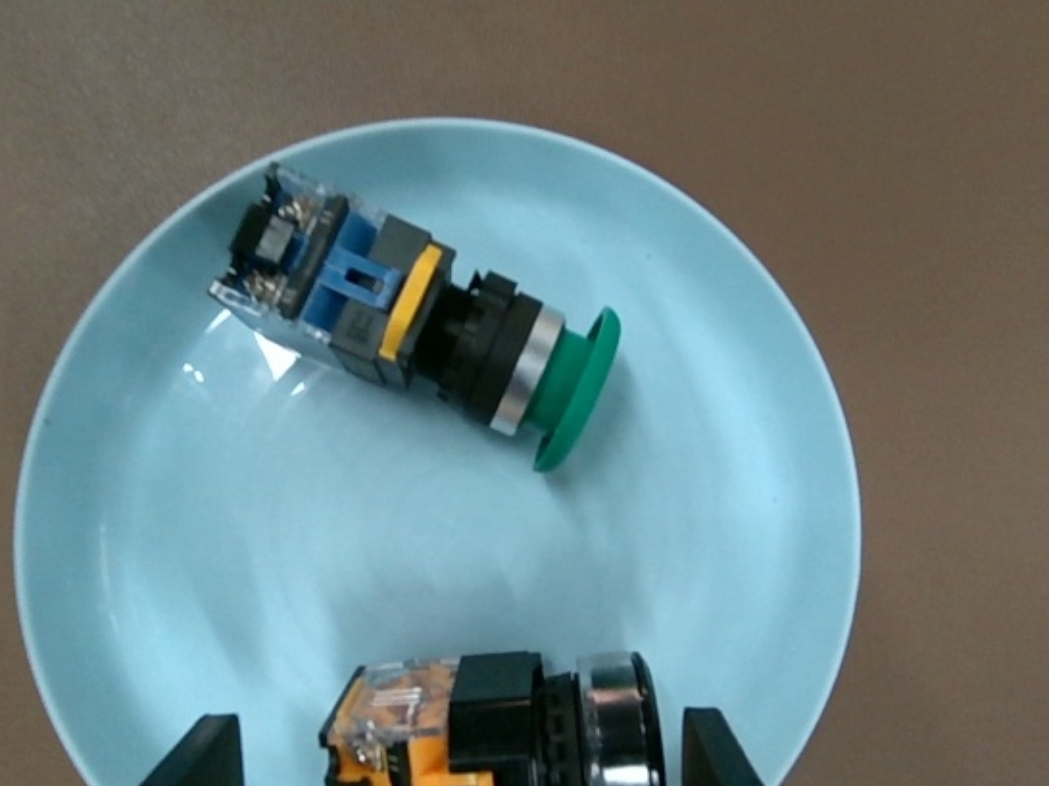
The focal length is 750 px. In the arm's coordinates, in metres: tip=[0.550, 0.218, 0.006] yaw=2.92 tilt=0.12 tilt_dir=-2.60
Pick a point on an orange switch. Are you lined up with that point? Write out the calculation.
Orange switch: at (477, 758)
Where the gripper would land: (466, 726)
Offset right in the picture ≈ 0.002 m
Offset up in the picture ≈ 0.001 m
Picture right, in the arm's axes = (cos(yaw), sin(yaw)) = (cos(2.92), sin(2.92)) = (-0.976, 0.220)
Picture up, in the arm's axes = (-sin(yaw), cos(yaw)) = (-0.220, -0.976)
Move = offset right × picture right + offset up × picture up = 0.002 × (-0.976, 0.220) + 0.001 × (-0.220, -0.976) = (-0.002, -0.001) m
Target = tip + move = (0.550, 0.218) + (-0.002, -0.001) = (0.548, 0.217) m
Distance to move = √((-0.002)² + (-0.001)²) = 0.002 m
Lined up (within 0.02 m)? 0.002 < 0.02, so yes
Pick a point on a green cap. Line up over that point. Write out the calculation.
Green cap: at (571, 387)
Where the gripper would land: (466, 726)
Offset right in the picture ≈ 0.022 m
Offset up in the picture ≈ 0.074 m
Picture right, in the arm's axes = (cos(yaw), sin(yaw)) = (cos(2.92), sin(2.92)) = (-0.976, 0.220)
Picture up, in the arm's axes = (-sin(yaw), cos(yaw)) = (-0.220, -0.976)
Move = offset right × picture right + offset up × picture up = 0.022 × (-0.976, 0.220) + 0.074 × (-0.220, -0.976) = (-0.038, -0.067) m
Target = tip + move = (0.550, 0.218) + (-0.038, -0.067) = (0.512, 0.151) m
Distance to move = √((-0.038)² + (-0.067)²) = 0.077 m
Lined up to begin with (within 0.02 m)? 0.077 ≥ 0.02, so no
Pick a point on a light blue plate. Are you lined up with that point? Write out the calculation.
Light blue plate: at (179, 552)
Where the gripper would land: (466, 726)
Offset right in the picture ≈ -0.066 m
Offset up in the picture ≈ 0.038 m
Picture right, in the arm's axes = (cos(yaw), sin(yaw)) = (cos(2.92), sin(2.92)) = (-0.976, 0.220)
Picture up, in the arm's axes = (-sin(yaw), cos(yaw)) = (-0.220, -0.976)
Move = offset right × picture right + offset up × picture up = -0.066 × (-0.976, 0.220) + 0.038 × (-0.220, -0.976) = (0.056, -0.052) m
Target = tip + move = (0.550, 0.218) + (0.056, -0.052) = (0.606, 0.166) m
Distance to move = √(0.056² + (-0.052)²) = 0.076 m
Lined up (within 0.02 m)? 0.076 ≥ 0.02, so no
